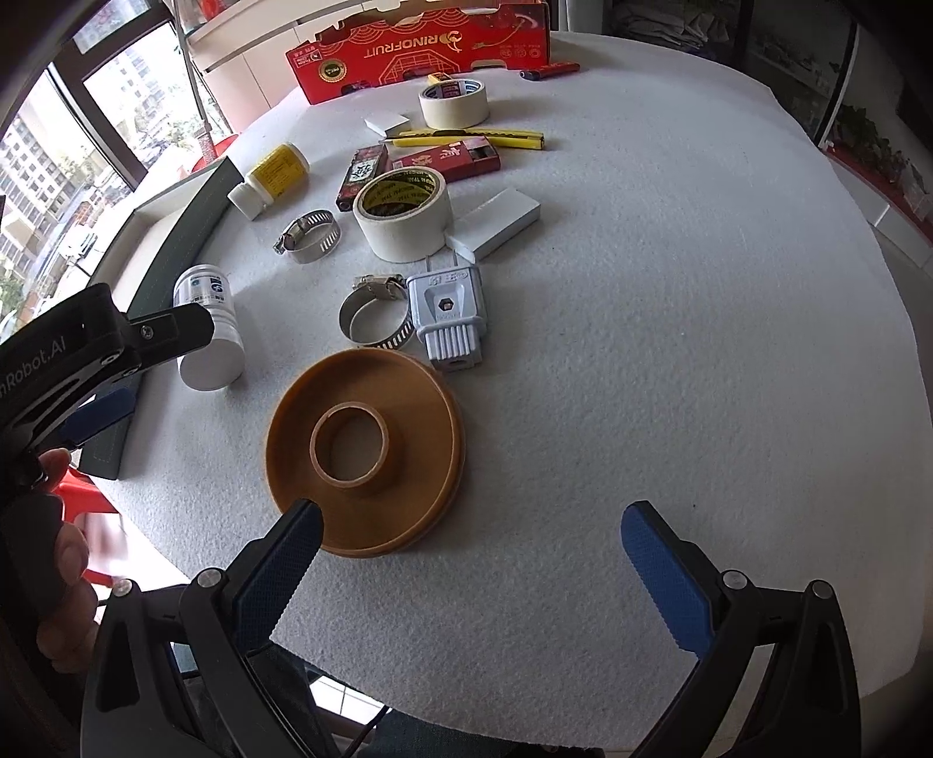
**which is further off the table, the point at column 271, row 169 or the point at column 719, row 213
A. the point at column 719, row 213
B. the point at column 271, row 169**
B

